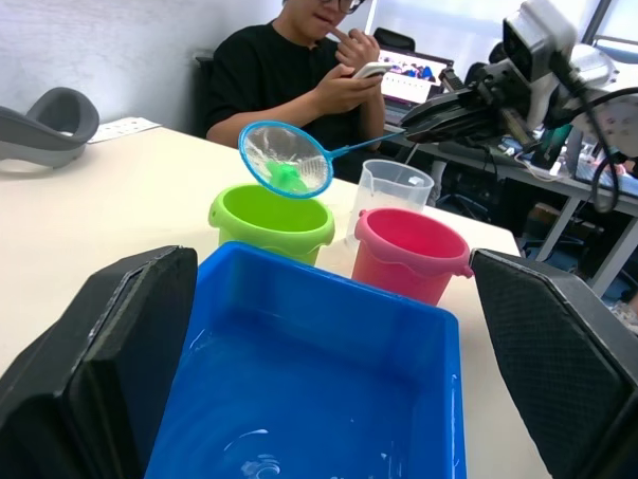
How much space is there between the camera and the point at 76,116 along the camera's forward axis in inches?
28.45

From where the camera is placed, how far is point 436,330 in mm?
317

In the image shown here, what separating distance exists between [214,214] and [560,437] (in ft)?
1.12

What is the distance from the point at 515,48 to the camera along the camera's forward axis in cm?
30.8

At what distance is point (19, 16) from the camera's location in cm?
63.9

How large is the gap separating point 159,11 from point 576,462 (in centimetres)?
107.5

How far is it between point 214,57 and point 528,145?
3.209 ft

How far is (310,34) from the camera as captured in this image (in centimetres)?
104.9

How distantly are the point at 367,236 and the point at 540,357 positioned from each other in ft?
1.10

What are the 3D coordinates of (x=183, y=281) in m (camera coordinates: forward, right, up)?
(0.089, -0.029, -0.009)

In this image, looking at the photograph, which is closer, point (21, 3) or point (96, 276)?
point (96, 276)

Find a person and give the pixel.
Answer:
[302, 78]

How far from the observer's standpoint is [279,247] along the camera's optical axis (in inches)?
14.16

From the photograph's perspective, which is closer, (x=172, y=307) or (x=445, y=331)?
(x=172, y=307)

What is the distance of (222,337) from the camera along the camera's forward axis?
345 mm

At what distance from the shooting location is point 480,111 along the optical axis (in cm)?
34.9

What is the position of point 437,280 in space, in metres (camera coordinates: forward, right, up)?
(0.381, 0.107, -0.037)

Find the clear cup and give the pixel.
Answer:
(392, 189)

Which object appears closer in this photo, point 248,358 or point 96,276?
point 96,276
